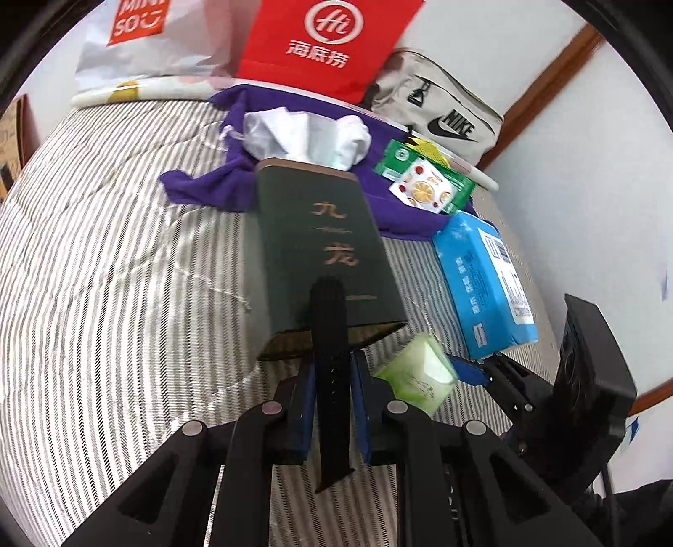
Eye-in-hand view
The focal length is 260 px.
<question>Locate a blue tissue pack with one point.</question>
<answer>(483, 282)</answer>
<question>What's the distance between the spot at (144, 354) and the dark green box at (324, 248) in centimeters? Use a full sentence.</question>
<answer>The spot at (144, 354) and the dark green box at (324, 248) sit about 12.6 centimetres from each other.</answer>
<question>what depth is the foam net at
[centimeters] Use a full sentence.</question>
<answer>There isn't a foam net in this view.</answer>
